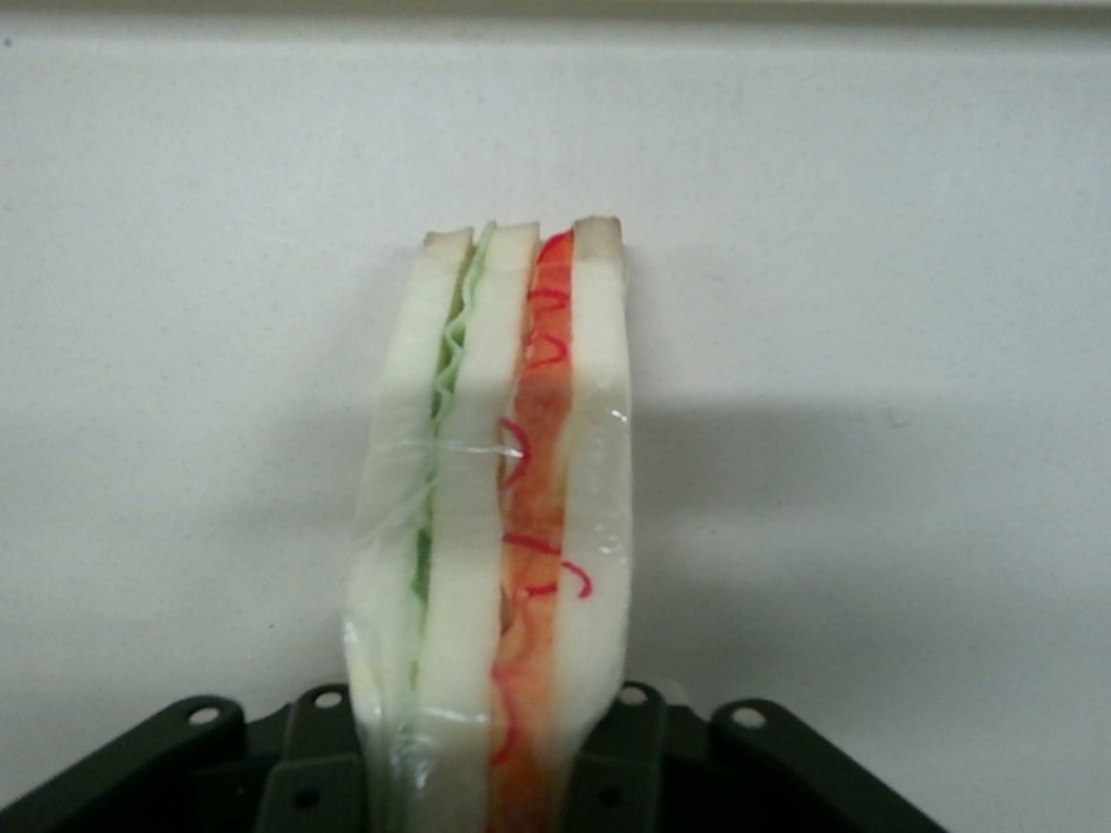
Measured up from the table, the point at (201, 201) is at 0mm.
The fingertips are 27mm off the table.
